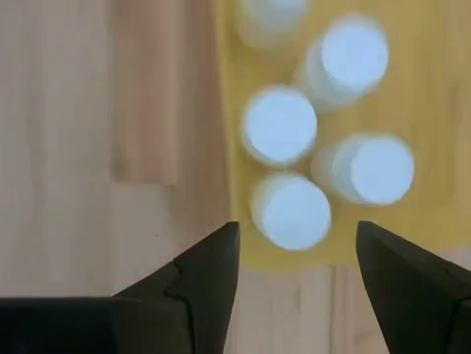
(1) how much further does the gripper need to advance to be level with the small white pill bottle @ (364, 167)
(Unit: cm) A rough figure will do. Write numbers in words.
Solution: six centimetres
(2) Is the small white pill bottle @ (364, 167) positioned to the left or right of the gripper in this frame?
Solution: right
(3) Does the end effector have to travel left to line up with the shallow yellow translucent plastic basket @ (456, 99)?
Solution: no
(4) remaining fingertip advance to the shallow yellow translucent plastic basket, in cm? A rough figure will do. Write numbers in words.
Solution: sixteen centimetres
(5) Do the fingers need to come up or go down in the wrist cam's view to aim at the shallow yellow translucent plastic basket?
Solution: up
